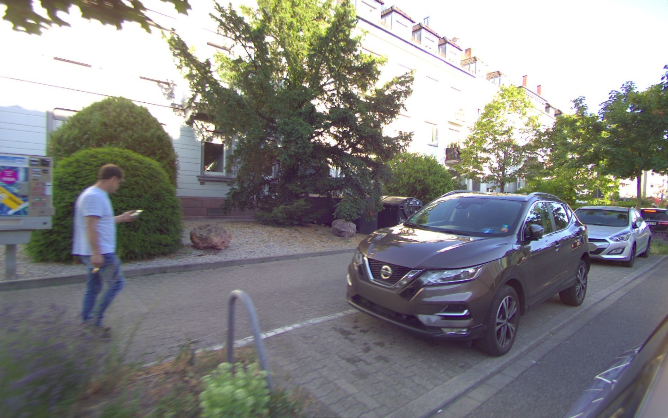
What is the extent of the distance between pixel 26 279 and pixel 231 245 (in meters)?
3.77

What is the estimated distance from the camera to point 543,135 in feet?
68.3

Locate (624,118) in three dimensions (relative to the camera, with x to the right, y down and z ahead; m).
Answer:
(9.93, -2.79, 11.63)

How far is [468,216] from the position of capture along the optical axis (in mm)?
5523

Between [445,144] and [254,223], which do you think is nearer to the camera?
[254,223]

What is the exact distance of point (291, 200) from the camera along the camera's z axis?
11.2m

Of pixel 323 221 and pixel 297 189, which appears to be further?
pixel 323 221

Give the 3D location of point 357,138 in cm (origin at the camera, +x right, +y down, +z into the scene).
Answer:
(83, -187, 1007)

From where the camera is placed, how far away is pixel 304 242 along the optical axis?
9.25 m

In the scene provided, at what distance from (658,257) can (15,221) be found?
1475 cm

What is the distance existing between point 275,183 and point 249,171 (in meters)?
2.93

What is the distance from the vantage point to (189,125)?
1340cm

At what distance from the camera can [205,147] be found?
16.8 metres

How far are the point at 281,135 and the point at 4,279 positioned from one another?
573 centimetres

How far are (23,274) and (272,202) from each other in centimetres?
738

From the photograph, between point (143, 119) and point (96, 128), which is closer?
point (96, 128)

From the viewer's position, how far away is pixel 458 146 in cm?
2467

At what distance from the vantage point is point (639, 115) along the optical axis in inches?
456

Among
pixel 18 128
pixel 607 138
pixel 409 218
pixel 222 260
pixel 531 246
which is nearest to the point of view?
pixel 531 246

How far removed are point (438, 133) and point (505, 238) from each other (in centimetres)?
2219

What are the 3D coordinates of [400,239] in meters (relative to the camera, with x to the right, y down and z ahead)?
(0.79, 0.36, 3.84)

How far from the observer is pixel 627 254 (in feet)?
27.2

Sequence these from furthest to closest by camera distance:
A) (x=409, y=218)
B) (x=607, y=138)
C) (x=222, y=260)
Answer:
(x=607, y=138) > (x=222, y=260) > (x=409, y=218)
